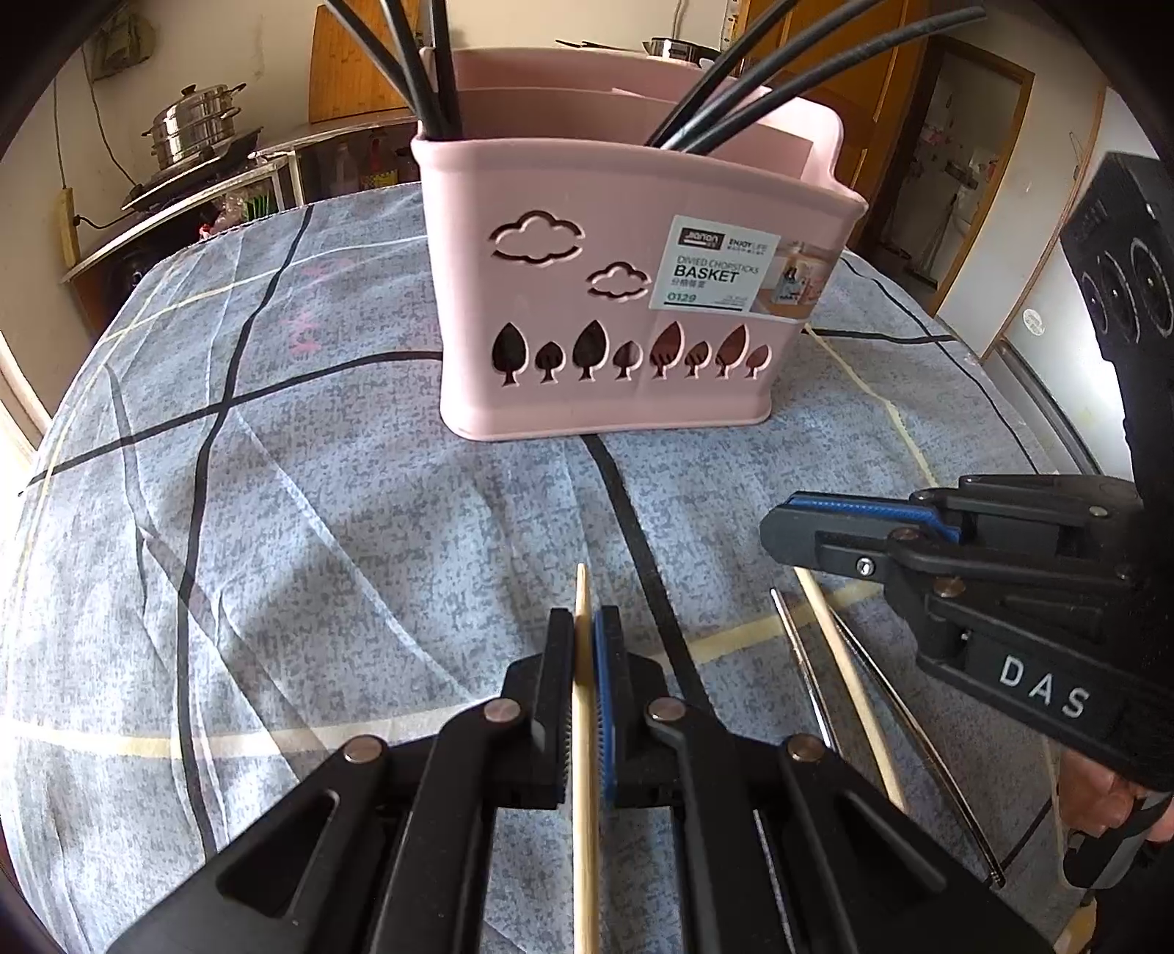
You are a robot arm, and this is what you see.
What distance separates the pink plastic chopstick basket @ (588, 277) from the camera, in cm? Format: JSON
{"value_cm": 12.3}

